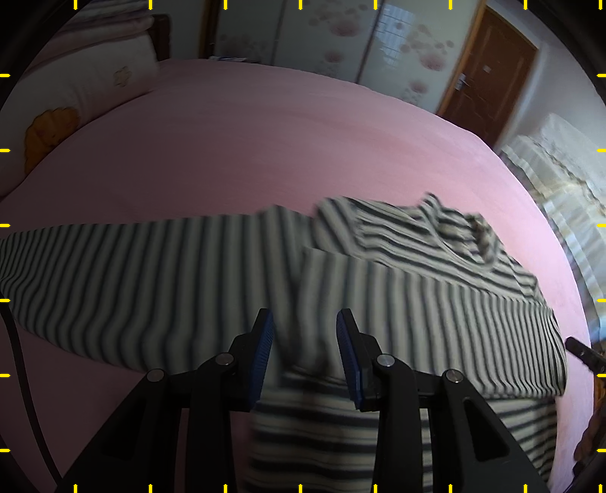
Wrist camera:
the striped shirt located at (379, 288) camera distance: 6.1 inches
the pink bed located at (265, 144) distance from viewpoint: 11.2 inches
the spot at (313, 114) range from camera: 16.3 inches
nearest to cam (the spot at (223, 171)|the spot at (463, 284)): the spot at (463, 284)
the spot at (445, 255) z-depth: 8.1 inches
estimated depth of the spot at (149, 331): 4.4 inches
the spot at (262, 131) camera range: 12.2 inches
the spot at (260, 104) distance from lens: 16.2 inches
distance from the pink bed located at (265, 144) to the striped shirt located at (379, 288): 9.4 inches
